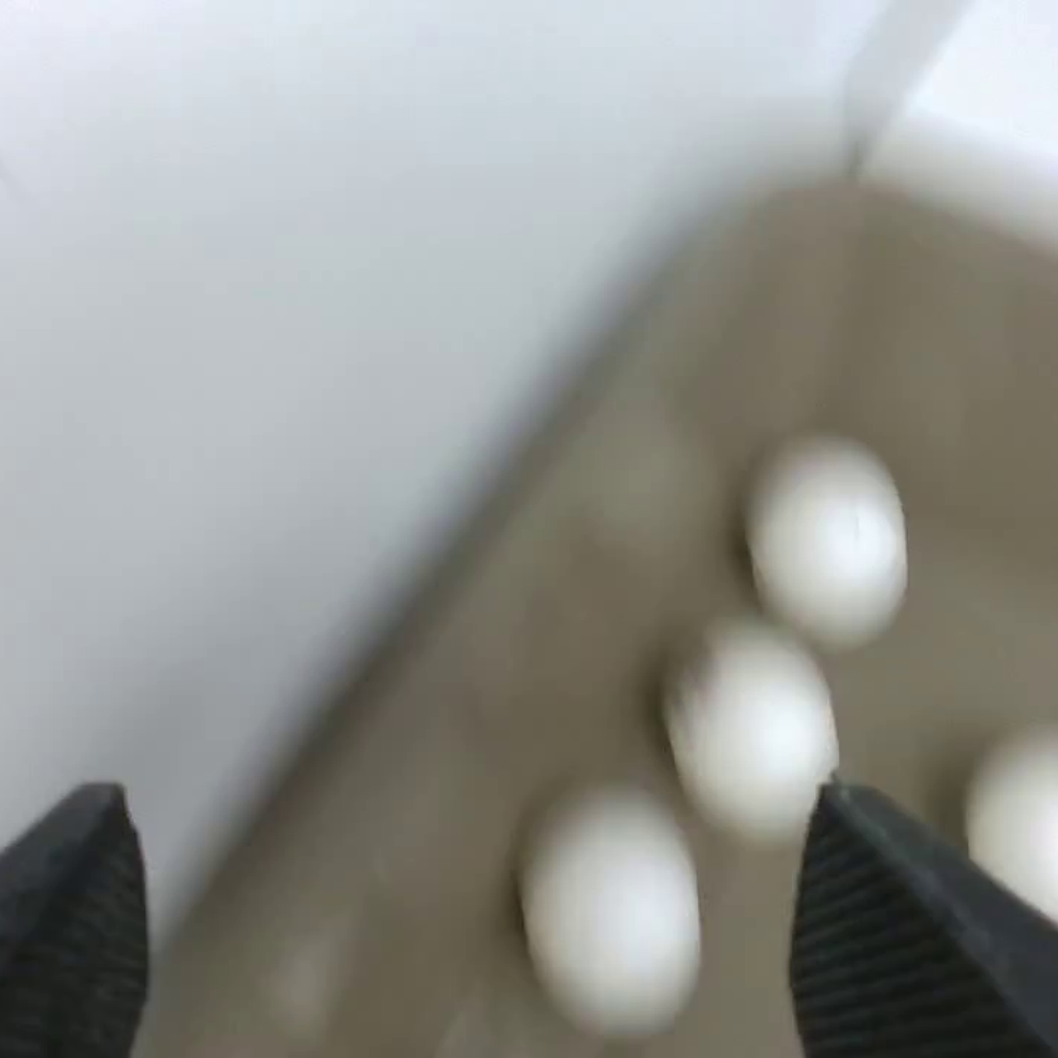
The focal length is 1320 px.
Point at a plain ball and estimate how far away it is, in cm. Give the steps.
Location: (612, 894)
Edge pixels: (523, 919), (697, 907)
Span in the image = √((697 - 523)² + (919 - 907)²) = 174 px
True span ≈ 4.2 cm
Distance from the camera = focal length · true span / span in the image = 1320 · 4.2 / 174 = 31.9 cm
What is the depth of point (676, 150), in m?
0.307
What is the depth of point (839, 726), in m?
0.365
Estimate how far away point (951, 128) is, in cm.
54.6
